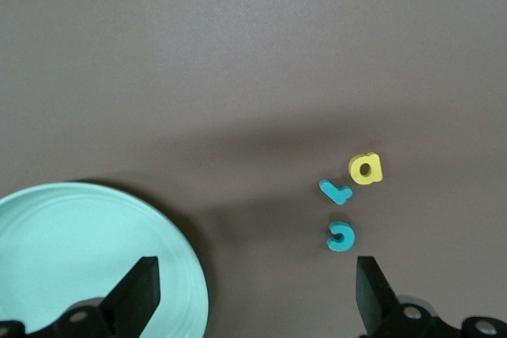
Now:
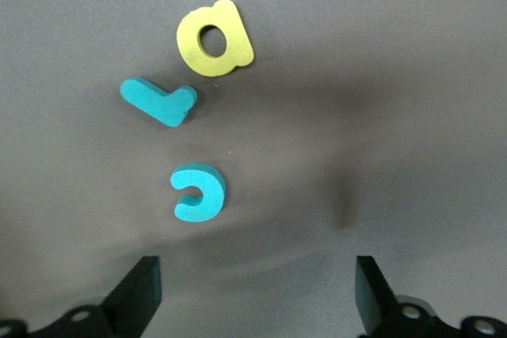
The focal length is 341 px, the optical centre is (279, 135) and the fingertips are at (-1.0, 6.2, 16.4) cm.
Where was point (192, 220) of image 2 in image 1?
[336, 250]
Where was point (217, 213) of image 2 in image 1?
[348, 248]
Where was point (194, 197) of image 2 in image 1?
[336, 238]
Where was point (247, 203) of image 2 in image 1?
[362, 244]
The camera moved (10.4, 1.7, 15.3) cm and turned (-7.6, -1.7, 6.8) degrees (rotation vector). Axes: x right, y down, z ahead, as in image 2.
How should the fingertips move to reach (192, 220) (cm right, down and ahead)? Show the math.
Same point in image 1: (336, 250)
Lens distortion: small
Corrected for the turn = (336, 250) rotated by (7.6, 1.7, -6.8) degrees = (355, 194)
Shift in x = 355 − 192 = 163 px
Pixels from centre = 355 − 279 = 76 px
Depth = (focal length × move right − pixels from centre × move ahead) / shift = (341 × 10.4 − 76 × 15.3) / 163 = (3546.4 − 1162.8) / 163 = 2383.6 / 163 = 14.6 cm
Right of the camera = (x − centre x) × depth / focal length = (192 − 279) × 14.6 / 341 = -3.7 cm
Down from the camera = (y − centre y) × depth / focal length = (220 − 135) × 14.6 / 341 = 3.6 cm
Offset = (right, down, depth) − fingertips = (-3.7, 3.6, 14.6) − (-1.0, 6.2, 16.4) = (-2.7, -2.6, -1.8) cm
Between the fingers? no
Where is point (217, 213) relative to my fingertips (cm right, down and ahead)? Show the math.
Same point in image 1: (348, 248)
Lens distortion: small
Corrected for the turn = (348, 248) rotated by (7.6, 1.7, -6.8) degrees = (366, 191)
Shift in x = 366 − 217 = 149 px
Pixels from centre = 366 − 279 = 87 px
Depth = (focal length × move right − pixels from centre × move ahead) / shift = (341 × 10.4 − 87 × 15.3) / 149 = (3546.4 − 1331.1) / 149 = 2215.3 / 149 = 14.9 cm
Right of the camera = (x − centre x) × depth / focal length = (217 − 279) × 14.9 / 341 = -2.7 cm
Down from the camera = (y − centre y) × depth / focal length = (213 − 135) × 14.9 / 341 = 3.4 cm
Offset = (right, down, depth) − fingertips = (-2.7, 3.4, 14.9) − (-1.0, 6.2, 16.4) = (-1.7, -2.8, -1.5) cm
Between the fingers? no
